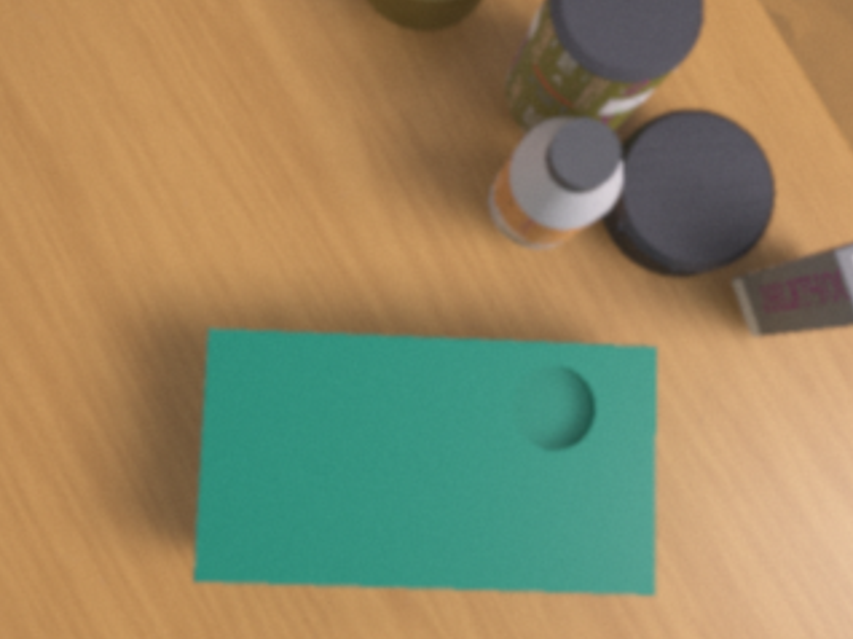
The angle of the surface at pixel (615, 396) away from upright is 90°.
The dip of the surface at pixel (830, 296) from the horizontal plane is 90°.
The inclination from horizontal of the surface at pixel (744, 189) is 0°.
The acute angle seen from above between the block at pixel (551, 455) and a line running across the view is 2°.
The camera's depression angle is 84°.
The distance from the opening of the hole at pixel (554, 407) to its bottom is 0.8cm.
